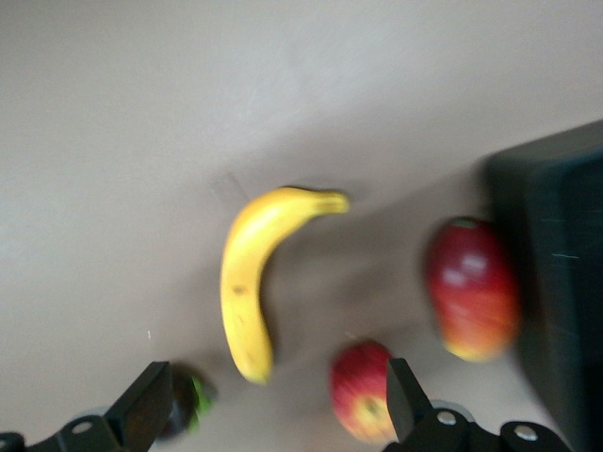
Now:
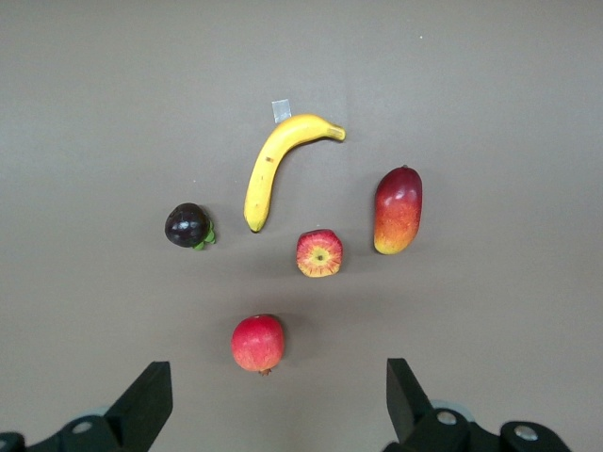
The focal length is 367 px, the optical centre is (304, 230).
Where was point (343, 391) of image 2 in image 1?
out of view
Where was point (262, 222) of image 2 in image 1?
[268, 366]
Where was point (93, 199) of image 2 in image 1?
[29, 398]
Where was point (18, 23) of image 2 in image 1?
out of view
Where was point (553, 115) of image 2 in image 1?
out of view
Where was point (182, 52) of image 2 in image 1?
[37, 160]
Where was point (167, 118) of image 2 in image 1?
[68, 263]
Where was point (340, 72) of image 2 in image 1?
[299, 94]
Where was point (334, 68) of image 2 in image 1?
[287, 90]
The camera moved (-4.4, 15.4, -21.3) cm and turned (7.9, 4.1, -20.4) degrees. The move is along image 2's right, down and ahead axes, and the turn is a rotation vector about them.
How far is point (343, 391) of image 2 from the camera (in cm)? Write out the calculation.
Same point in image 1: out of view, so can't triangulate
Depth by eye ~ 58.2 cm
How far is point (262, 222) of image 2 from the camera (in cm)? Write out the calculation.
Same point in image 1: (268, 366)
Lens distortion: small
With the camera's turn undone = (268, 366) rotated by (-7.9, -4.1, 20.4) degrees = (181, 400)
Disparity in y = 400 - 222 = 178 px
Pixels from centre = 400 - 230 = 170 px
Depth = (focal length * move down - pixels from centre * move ahead) / disparity = (367 * 15.4 - 170 * (-21.3)) / 178 = (5651.8 - (-3621)) / 178 = 9272.8 / 178 = 52.1 cm
